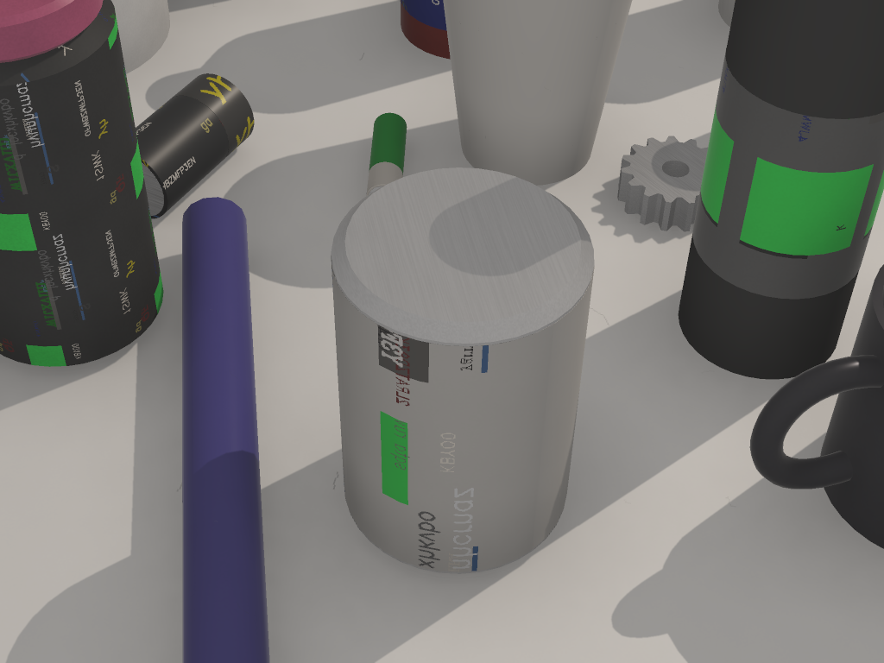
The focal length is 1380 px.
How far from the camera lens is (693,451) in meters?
0.477

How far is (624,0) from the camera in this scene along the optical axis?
526mm

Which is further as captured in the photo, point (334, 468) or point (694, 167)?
point (694, 167)

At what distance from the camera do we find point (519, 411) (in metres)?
0.387

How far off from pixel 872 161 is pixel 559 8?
0.134m

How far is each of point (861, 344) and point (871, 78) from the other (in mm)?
81

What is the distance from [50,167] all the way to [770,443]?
0.239 m

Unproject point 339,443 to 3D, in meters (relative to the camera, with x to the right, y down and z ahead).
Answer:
(-0.035, 0.039, 0.477)

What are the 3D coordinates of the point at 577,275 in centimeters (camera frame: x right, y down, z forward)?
(3.7, -1.5, 37.8)

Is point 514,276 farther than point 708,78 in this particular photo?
No

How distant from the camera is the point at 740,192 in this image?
1.491 ft

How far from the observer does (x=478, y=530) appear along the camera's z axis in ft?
1.376

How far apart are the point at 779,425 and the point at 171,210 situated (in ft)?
0.893

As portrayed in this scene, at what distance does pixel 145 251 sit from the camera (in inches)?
19.33

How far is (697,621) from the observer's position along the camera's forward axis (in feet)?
1.403

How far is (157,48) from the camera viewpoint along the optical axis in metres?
0.649

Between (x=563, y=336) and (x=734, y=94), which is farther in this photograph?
(x=734, y=94)
